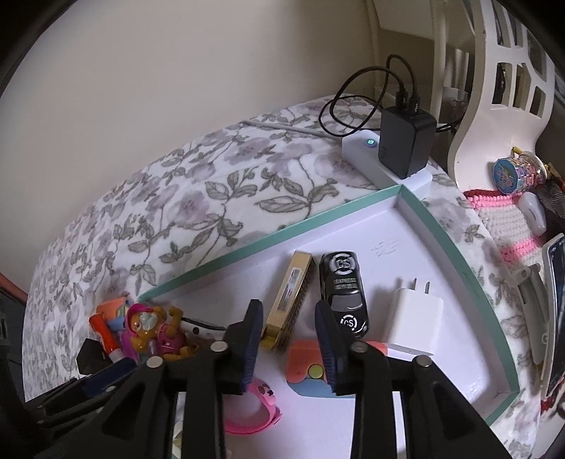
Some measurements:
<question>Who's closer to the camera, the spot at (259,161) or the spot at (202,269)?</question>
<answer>The spot at (202,269)</answer>
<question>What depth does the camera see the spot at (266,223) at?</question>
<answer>0.228 m</answer>
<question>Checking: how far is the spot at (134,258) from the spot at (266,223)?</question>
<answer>0.196 m</answer>
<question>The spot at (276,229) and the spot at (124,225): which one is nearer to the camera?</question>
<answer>The spot at (276,229)</answer>
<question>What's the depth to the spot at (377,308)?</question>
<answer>0.158 m</answer>
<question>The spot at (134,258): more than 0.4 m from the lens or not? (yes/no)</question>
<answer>No</answer>
